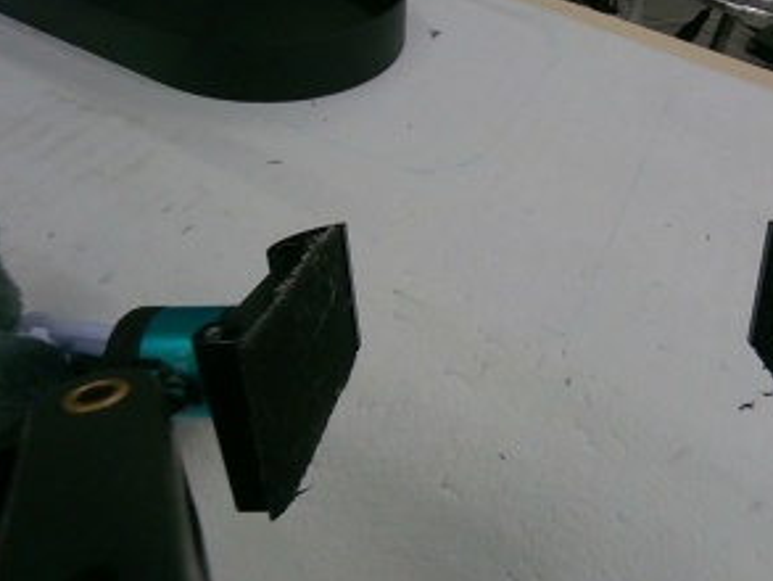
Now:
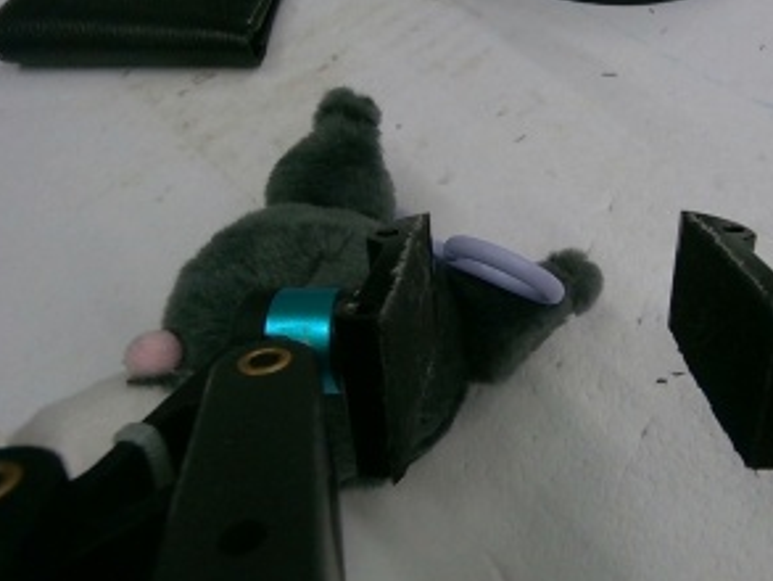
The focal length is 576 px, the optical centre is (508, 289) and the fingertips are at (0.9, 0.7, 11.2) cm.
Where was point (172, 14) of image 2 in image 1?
out of view
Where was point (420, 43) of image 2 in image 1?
[75, 153]
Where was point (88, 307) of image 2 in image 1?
out of view
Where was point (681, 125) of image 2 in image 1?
[342, 197]
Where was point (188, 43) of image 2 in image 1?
out of view
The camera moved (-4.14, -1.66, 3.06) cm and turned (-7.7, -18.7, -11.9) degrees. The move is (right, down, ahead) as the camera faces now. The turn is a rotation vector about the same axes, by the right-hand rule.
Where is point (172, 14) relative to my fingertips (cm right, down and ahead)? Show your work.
Match in image 1: out of view, so can't triangulate
Depth ≈ 21.8 cm
Right of the camera ≈ -12.9 cm
Down from the camera ≈ -10.5 cm
From the fingertips = (right, down, depth) - fingertips = (-12.9, -10.5, 21.8) - (0.9, 0.7, 11.2) = (-13.8, -11.2, 10.6) cm
Is that point where the fingertips would close? no
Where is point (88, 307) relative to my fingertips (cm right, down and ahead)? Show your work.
Match in image 1: out of view, so can't triangulate
Depth ≈ 16.8 cm
Right of the camera ≈ -12.4 cm
Down from the camera ≈ 0.5 cm
From the fingertips = (right, down, depth) - fingertips = (-12.4, 0.5, 16.8) - (0.9, 0.7, 11.2) = (-13.3, -0.2, 5.6) cm
Is that point where the fingertips would close? no
